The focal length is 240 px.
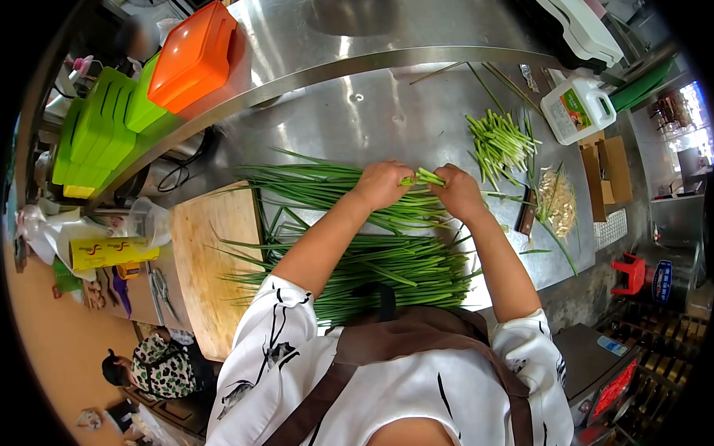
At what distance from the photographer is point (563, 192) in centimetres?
46.2

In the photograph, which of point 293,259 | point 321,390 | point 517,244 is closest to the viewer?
point 321,390

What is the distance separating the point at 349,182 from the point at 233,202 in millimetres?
297

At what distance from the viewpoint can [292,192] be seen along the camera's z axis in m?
0.521

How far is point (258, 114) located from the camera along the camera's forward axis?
562 mm

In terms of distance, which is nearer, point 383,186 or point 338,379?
point 338,379

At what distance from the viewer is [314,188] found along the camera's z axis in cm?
52.1

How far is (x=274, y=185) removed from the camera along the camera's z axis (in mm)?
532

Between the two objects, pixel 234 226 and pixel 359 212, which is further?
pixel 234 226

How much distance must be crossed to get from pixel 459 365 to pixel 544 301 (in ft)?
5.345

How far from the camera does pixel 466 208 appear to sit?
348 mm

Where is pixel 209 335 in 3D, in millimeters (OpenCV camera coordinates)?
(-439, 332, 541)

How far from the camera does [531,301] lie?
0.277 metres

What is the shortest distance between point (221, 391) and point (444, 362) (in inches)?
9.50

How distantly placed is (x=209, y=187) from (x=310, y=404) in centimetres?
71.7

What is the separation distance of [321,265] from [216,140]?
57.5 cm

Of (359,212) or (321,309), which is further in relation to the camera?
(321,309)

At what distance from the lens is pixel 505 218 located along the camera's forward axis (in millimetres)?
482

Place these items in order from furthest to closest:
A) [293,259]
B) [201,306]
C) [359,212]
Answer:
[201,306], [359,212], [293,259]

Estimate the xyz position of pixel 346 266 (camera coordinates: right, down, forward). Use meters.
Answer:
(-0.021, 0.091, 0.494)

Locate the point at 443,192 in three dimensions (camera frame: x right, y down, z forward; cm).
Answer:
(15.0, -5.4, 39.0)

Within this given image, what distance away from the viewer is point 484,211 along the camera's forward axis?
348 millimetres

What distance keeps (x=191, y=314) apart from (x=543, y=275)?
3.335 ft
